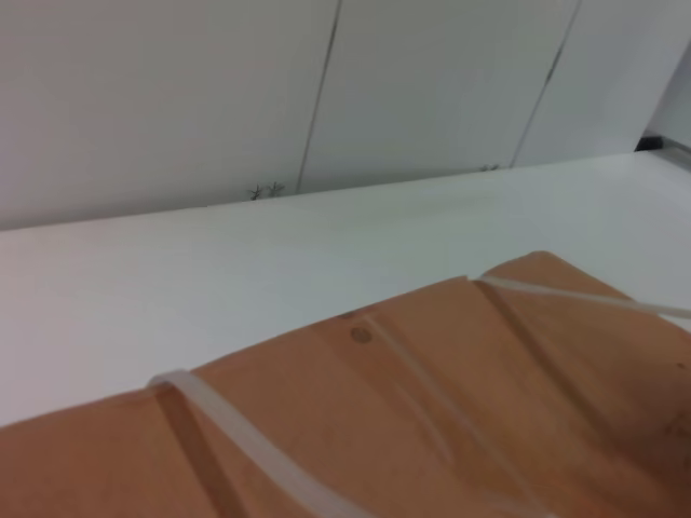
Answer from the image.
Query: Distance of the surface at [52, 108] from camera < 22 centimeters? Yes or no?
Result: No
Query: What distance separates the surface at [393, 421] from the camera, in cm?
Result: Roughly 39.7 centimeters from the viewpoint.
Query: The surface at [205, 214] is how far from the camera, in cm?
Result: Estimated at 56.6 centimeters.
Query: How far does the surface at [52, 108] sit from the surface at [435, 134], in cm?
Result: Approximately 41.1 centimeters.
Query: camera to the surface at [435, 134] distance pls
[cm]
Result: It's roughly 73.6 centimeters from the lens.
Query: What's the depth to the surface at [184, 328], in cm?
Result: The surface at [184, 328] sits about 43.2 centimeters away.
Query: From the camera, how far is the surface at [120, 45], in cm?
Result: Depth: 47.7 centimeters.
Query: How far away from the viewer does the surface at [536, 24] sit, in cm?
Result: About 73.5 centimeters.
